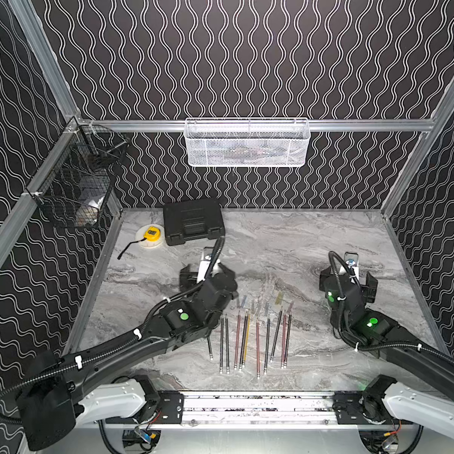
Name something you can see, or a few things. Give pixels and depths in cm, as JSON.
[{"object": "dark blue pencil", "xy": [243, 337], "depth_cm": 87.9}, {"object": "black plastic tool case", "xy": [183, 220], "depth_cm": 111.8}]
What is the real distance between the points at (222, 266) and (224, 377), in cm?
37.7
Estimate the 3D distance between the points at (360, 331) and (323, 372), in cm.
30.6
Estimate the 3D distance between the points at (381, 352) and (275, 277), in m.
0.49
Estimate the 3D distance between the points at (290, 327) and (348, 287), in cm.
36.1
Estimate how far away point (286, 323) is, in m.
0.91
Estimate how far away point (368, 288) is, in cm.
69.0
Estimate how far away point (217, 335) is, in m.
0.89
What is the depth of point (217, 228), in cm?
108.8
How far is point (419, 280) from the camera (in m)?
1.05
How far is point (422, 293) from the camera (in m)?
1.03
